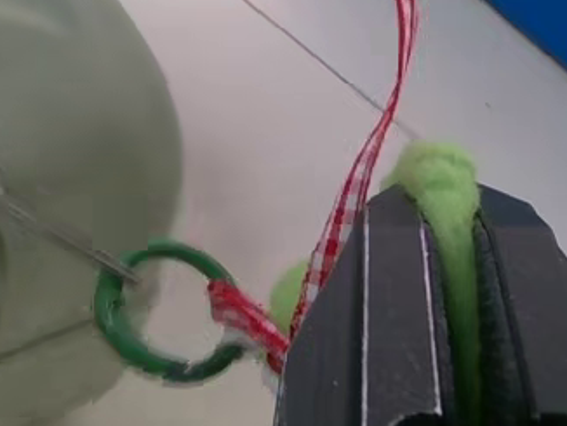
Input: how far is it the green plush keychain at x=442, y=197 to the point at x=548, y=273
a: 15.5 cm b: 3.6 cm c: 1.7 cm d: 7.4 cm
Output: c
Input: whether the green plush keychain at x=442, y=197 is farther from the viewer than the point at x=4, y=341
a: Yes b: No
Output: b
Input: What's the depth to the point at x=512, y=315?
a: 9.2 cm b: 6.4 cm
Output: b
Input: Please estimate how far the point at x=536, y=298 lies from the point at x=409, y=249.
Output: 1.4 cm
Input: Camera-to-point at x=501, y=348 range?
a: 24.6 cm b: 3.2 cm c: 6.3 cm d: 12.5 cm
Output: c
Input: what depth is the point at x=409, y=249 at
a: 5.1 cm b: 3.6 cm c: 10.0 cm d: 7.1 cm
Output: d
Input: Estimate how far the point at x=501, y=348 lies from the point at x=364, y=228 in the physical scene.
Output: 2.0 cm
